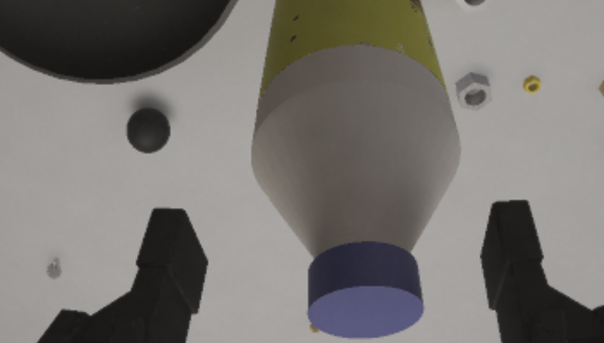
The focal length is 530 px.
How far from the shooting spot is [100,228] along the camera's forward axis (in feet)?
1.36

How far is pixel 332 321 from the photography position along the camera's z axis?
5.35 inches

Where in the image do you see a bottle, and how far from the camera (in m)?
(355, 128), 0.142 m

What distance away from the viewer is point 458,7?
0.26 metres

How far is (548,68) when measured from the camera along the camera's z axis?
28.4 centimetres

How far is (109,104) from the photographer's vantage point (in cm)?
31.8

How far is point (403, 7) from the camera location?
183mm

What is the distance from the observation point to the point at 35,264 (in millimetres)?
470

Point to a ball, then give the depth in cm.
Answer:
(148,130), 30.1 cm

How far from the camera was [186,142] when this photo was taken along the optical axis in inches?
13.36
